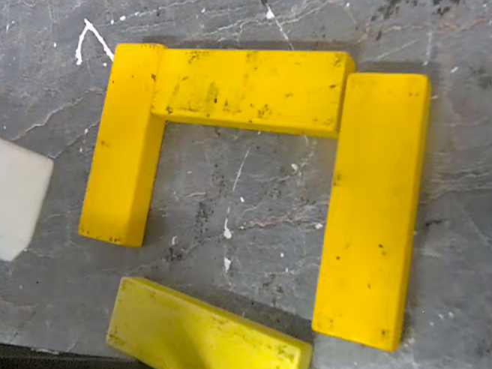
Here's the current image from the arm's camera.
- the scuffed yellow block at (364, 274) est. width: 3 cm
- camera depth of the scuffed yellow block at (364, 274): 17 cm
